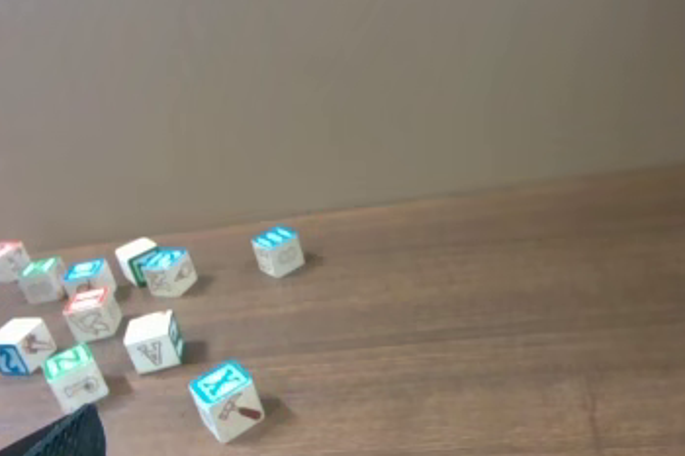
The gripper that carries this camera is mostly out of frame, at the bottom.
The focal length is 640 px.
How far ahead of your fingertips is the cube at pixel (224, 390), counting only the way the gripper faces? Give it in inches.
8.4 in

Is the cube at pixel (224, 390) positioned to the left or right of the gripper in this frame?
left

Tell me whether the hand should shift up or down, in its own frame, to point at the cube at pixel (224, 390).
down

